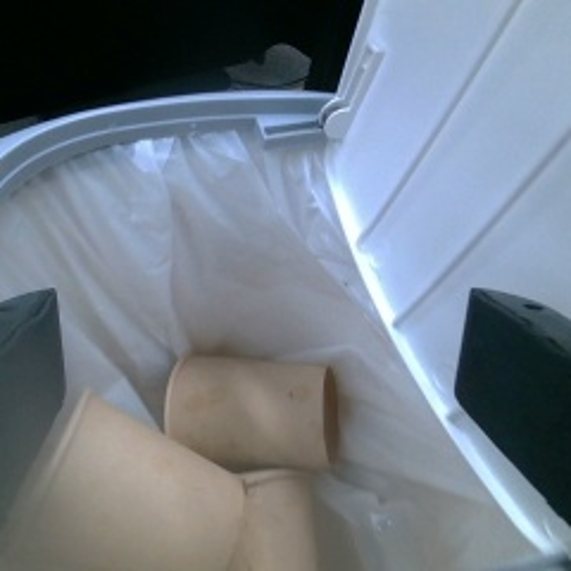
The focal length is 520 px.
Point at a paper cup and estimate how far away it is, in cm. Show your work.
Position in the image: (248, 410)
Opposite edges: (165, 413), (336, 413)
Size in pixels = 336 − 165 = 171 px
Real size ≈ 8.9 cm
Depth = focal length × real size ÷ size in pixels = 520 × 8.9 ÷ 171 = 27.1 cm
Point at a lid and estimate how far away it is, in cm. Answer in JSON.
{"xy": [522, 115], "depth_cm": 12.1}
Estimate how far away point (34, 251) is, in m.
0.194
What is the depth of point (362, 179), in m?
0.177
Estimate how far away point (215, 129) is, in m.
0.190
